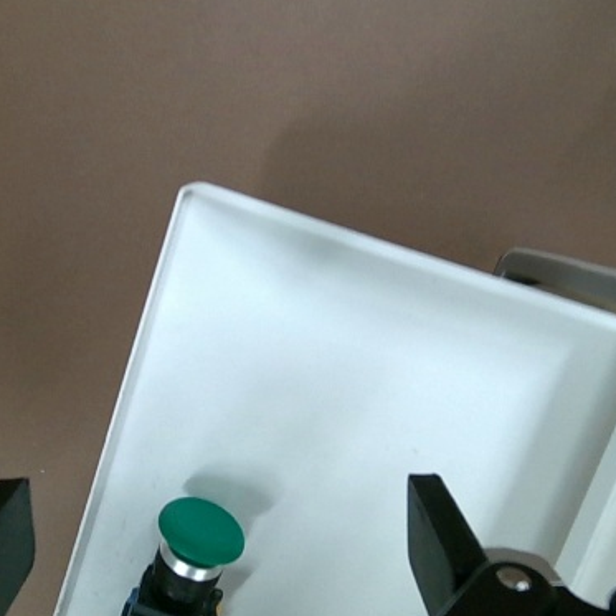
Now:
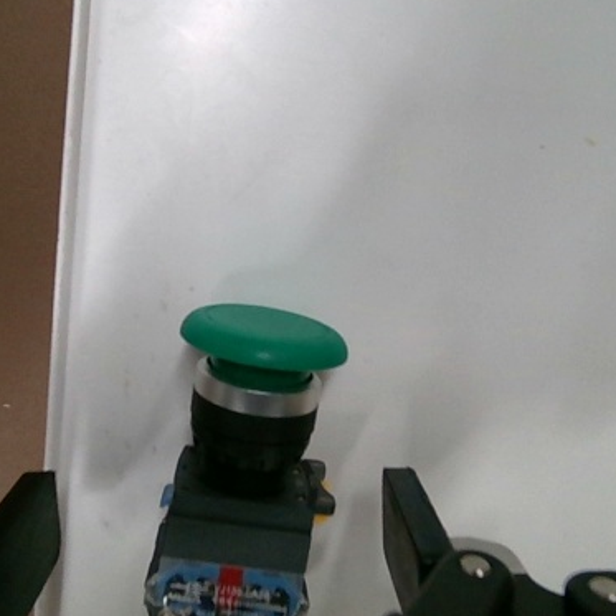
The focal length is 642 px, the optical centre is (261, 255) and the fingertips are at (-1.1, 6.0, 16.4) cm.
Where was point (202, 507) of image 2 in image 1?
[148, 613]
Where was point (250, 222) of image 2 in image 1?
[212, 453]
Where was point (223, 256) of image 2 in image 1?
[193, 468]
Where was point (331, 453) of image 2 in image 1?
[228, 587]
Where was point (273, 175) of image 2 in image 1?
[231, 432]
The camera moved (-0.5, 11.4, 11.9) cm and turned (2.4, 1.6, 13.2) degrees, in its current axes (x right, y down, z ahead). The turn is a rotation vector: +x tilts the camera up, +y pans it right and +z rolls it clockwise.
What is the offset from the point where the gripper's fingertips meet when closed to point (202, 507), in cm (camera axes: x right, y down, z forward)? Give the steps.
Same point in image 1: (148, 613)
Lens distortion: small
Without the rotation = (148, 613) rotated by (-2.4, -1.6, -13.2) degrees = (217, 669)
Shift in y = 669 - 507 = 162 px
Pixels from centre = 669 - 255 = 414 px
Depth = (focal length × move down - pixels from centre × move ahead) / shift = (642 × 11.4 - 414 × 11.9) / 162 = (7318.8 - 4926.6) / 162 = 2392.2 / 162 = 14.8 cm
Right of the camera = (x - centre x) × depth / focal length = (202 - 261) × 14.8 / 642 = -1.4 cm
Down from the camera = (y - centre y) × depth / focal length = (507 - 255) × 14.8 / 642 = 5.8 cm
Offset = (right, down, depth) - fingertips = (-1.4, 5.8, 14.8) - (-1.1, 6.0, 16.4) = (-0.3, -0.2, -1.6) cm
Between the fingers? yes
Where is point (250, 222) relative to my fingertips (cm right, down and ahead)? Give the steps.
Same point in image 1: (212, 453)
Lens distortion: small
Without the rotation = (212, 453) rotated by (-2.4, -1.6, -13.2) degrees = (244, 491)
Shift in y = 491 - 222 = 269 px
Pixels from centre = 491 - 255 = 236 px
Depth = (focal length × move down - pixels from centre × move ahead) / shift = (642 × 11.4 - 236 × 11.9) / 269 = (7318.8 - 2808.4) / 269 = 4510.4 / 269 = 16.8 cm
Right of the camera = (x - centre x) × depth / focal length = (250 - 261) × 16.8 / 642 = -0.3 cm
Down from the camera = (y - centre y) × depth / focal length = (222 - 255) × 16.8 / 642 = -0.9 cm
Offset = (right, down, depth) - fingertips = (-0.3, -0.9, 16.8) - (-1.1, 6.0, 16.4) = (0.8, -6.9, 0.4) cm
Between the fingers? no
